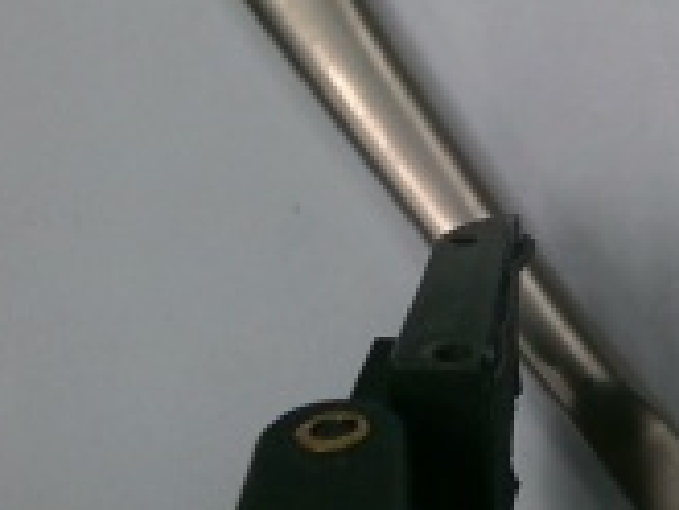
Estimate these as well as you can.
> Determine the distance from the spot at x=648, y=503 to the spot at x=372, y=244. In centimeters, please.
5.1 centimeters
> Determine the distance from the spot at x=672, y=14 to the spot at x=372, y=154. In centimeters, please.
4.6 centimeters
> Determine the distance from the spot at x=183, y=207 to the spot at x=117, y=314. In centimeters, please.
1.7 centimeters
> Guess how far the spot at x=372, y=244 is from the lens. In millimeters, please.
127 millimeters
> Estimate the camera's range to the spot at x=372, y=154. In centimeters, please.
12.3 centimeters
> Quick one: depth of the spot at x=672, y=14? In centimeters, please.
11.7 centimeters
